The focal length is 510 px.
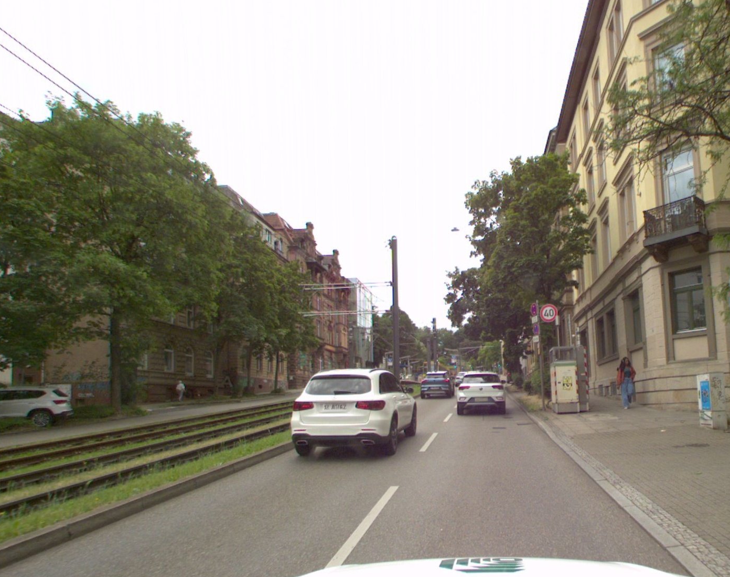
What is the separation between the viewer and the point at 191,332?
44649 mm

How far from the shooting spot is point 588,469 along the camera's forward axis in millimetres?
6830

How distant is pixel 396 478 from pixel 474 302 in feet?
110

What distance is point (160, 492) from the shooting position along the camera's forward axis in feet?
21.9

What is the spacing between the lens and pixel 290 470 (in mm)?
8427

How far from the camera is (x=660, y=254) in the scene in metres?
13.8

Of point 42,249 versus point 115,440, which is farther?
point 42,249

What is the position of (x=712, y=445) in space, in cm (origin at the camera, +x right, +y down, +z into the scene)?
(609, 264, 764)

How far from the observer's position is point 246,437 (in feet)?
43.5

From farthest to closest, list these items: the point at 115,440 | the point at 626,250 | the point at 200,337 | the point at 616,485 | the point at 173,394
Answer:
the point at 200,337 > the point at 173,394 > the point at 626,250 > the point at 115,440 > the point at 616,485

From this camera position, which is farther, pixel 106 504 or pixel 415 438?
pixel 415 438

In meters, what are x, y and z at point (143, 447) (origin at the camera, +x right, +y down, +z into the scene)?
(-4.88, 3.64, 12.57)

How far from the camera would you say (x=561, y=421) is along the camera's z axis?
42.1 ft

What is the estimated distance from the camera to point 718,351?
12.3m

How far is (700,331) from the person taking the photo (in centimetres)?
1299

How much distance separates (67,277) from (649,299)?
2188 centimetres

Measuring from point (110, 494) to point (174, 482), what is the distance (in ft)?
2.46

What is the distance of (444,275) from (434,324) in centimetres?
1322

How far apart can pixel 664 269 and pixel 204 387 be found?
39.0 metres

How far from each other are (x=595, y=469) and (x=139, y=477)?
22.6ft

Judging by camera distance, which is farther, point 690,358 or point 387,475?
point 690,358

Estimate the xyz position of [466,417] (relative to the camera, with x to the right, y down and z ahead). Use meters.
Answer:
(3.61, 4.44, 17.23)

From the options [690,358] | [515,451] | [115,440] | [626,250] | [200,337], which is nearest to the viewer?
[515,451]
